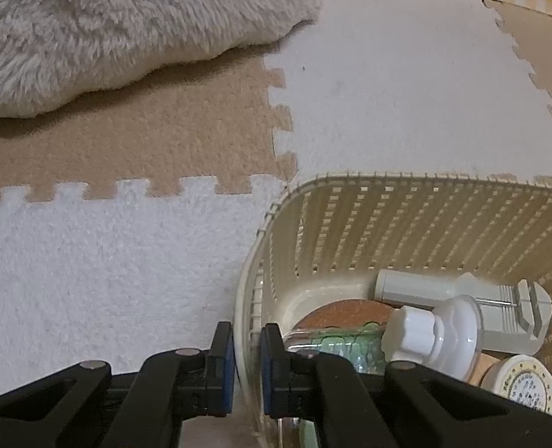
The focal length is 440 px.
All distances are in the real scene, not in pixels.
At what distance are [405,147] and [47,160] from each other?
273 millimetres

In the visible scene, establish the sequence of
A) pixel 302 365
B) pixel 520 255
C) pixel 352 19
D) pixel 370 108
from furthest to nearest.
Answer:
pixel 352 19
pixel 370 108
pixel 520 255
pixel 302 365

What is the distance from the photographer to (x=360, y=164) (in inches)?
12.24

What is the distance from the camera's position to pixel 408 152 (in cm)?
32.1

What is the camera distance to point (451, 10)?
432 millimetres

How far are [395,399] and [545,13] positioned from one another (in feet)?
2.021

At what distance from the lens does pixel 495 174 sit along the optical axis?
0.319 m

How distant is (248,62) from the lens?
35.5 cm

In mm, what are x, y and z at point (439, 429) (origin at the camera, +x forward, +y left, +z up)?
(63, -28, -34)

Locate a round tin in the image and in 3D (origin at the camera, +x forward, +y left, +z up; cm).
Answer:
(521,387), at (19.8, -13.5, -8.7)

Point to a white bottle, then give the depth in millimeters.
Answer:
(437,332), 196 millimeters

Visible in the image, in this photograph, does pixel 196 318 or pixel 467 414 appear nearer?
pixel 467 414

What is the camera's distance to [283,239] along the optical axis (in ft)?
0.667

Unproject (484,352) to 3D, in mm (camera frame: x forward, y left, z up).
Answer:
(224, -121, -73)

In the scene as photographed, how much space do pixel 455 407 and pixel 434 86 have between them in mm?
342

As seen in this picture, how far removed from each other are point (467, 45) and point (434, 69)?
0.238 ft

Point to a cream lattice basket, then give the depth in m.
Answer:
(443,208), 0.210 m

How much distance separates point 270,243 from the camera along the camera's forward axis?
19.2cm

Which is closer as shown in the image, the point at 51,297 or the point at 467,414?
the point at 467,414

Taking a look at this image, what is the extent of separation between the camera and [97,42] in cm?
26.1
